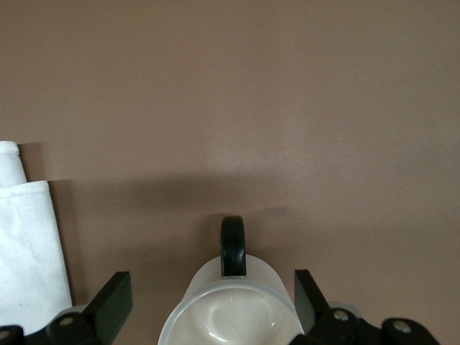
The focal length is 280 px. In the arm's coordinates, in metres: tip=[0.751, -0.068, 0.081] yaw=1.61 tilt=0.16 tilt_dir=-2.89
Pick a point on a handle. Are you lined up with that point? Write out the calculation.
Handle: at (232, 248)
Going straight down, the gripper lands at: (215, 265)
Gap right in the image ≈ 0.011 m
Gap up in the image ≈ 0.011 m
Image right, in the arm's axes = (cos(yaw), sin(yaw)) = (cos(1.61), sin(1.61)) = (-0.039, 0.999)
Image up, in the arm's axes = (-sin(yaw), cos(yaw)) = (-0.999, -0.039)
Move = gap right * image right + gap up * image up = 0.011 * (-0.039, 0.999) + 0.011 * (-0.999, -0.039) = (-0.011, 0.011) m
Goal = tip + move = (0.751, -0.068) + (-0.011, 0.011) = (0.740, -0.057) m
Distance to move = sqrt((-0.011)^2 + 0.011^2) = 0.016 m
Lined up (within 0.02 m)? 0.016 < 0.02, so yes
